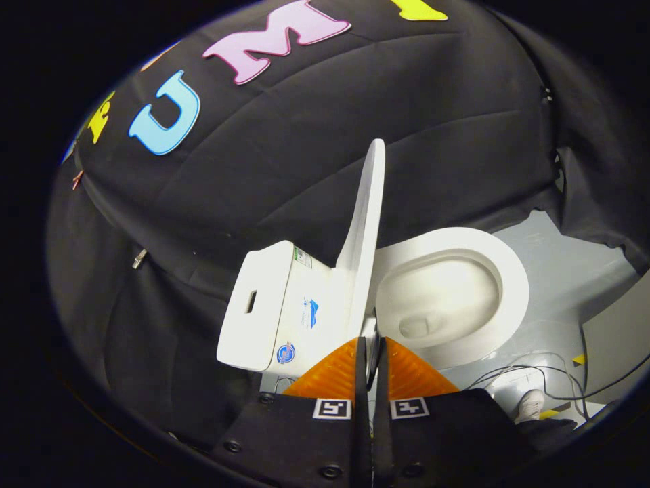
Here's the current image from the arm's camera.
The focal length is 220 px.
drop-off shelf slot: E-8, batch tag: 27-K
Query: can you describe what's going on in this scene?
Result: a gripper with orange fingers is in front of a white toilet that has its lid up. behind it hangs a dark cloth with big colourful letters on it, and there's grey flooring off to the right. some cables and part of a shoe show up near the lower right.
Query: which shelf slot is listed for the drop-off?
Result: slot E-8
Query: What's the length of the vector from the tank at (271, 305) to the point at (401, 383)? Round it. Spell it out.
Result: Forty-one centimetres
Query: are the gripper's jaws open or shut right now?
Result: pretty much closed
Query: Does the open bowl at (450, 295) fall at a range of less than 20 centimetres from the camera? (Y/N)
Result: N
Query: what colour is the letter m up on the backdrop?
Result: the m is pink.
